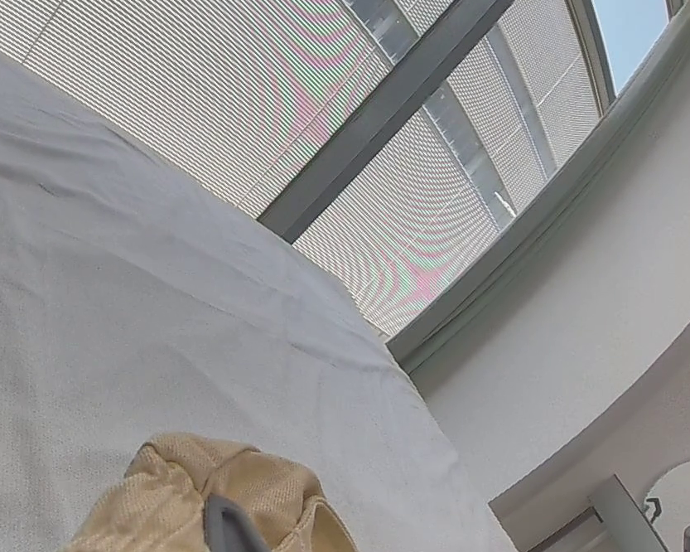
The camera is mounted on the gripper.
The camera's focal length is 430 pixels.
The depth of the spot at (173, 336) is 0.46 metres.
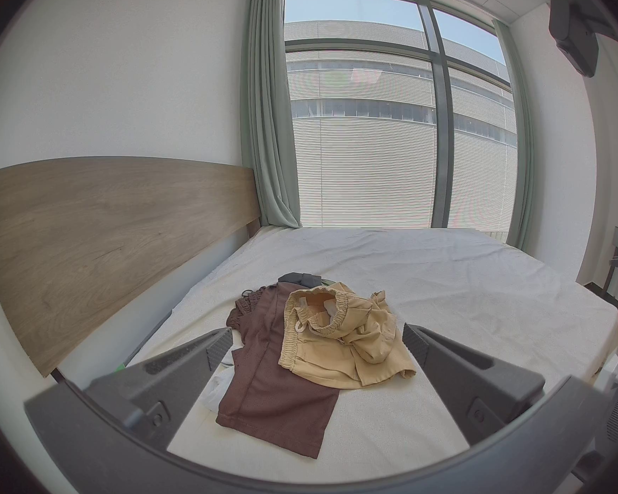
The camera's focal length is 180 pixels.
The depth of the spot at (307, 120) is 1.26 metres.
